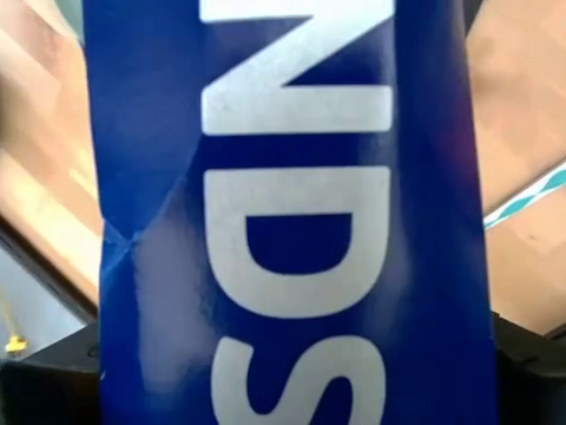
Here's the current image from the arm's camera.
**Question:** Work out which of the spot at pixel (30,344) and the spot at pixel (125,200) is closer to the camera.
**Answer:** the spot at pixel (125,200)

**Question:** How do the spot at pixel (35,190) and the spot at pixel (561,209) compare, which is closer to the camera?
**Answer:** the spot at pixel (561,209)

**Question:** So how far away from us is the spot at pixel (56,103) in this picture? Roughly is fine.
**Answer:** 424 millimeters

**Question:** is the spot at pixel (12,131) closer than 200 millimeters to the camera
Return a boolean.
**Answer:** false

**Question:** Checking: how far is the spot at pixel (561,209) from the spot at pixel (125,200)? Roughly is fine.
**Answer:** 354 millimeters

